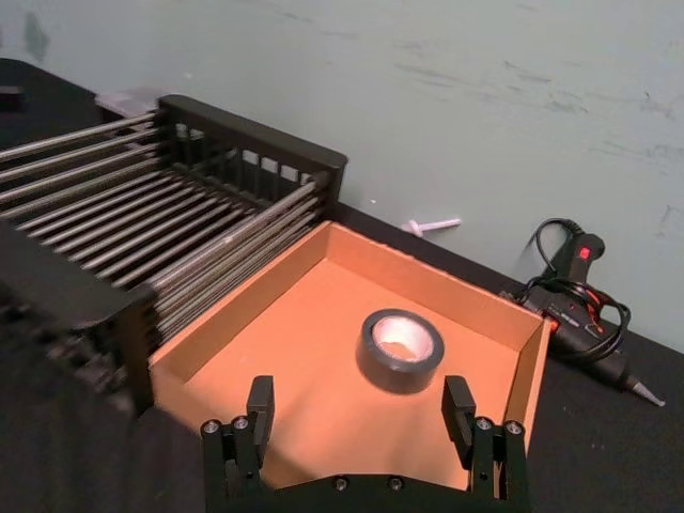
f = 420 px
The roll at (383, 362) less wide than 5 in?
Yes

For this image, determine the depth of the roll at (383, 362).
Approximately 0.274 m

